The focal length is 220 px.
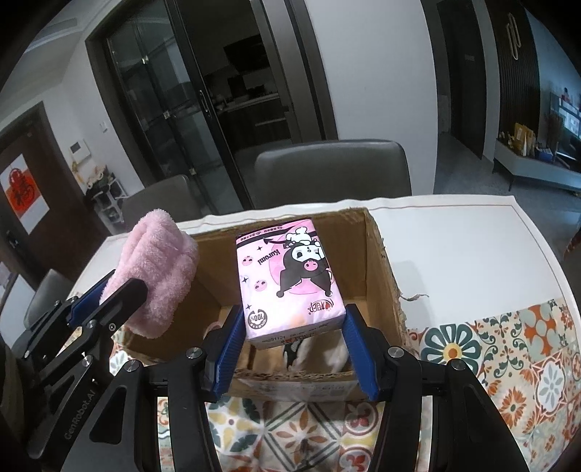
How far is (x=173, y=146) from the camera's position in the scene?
4.509 ft

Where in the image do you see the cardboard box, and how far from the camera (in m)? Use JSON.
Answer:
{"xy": [381, 269], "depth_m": 0.158}

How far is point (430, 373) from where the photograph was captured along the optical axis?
0.064m

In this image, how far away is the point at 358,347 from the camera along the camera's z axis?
0.284 feet

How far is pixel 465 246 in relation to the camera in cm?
30.2

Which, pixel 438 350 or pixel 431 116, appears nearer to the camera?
pixel 438 350

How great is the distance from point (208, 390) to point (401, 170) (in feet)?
1.605

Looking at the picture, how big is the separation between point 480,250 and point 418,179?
3.564 ft

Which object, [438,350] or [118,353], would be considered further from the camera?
[118,353]

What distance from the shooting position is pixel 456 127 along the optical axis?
82.83 inches

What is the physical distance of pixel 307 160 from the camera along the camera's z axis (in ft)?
1.577

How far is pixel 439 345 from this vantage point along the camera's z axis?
0.710ft

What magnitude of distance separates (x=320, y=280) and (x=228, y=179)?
5.352ft

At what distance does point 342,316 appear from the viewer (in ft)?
0.352

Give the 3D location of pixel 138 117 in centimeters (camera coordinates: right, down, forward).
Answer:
(-118.7, -101.2, 117.5)

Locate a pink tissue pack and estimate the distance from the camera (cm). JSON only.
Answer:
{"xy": [287, 283], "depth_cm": 11.8}

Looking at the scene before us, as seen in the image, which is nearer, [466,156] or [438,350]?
[438,350]

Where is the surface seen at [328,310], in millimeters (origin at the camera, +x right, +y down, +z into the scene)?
(17, 30, 107)

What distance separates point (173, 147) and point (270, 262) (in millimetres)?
1724
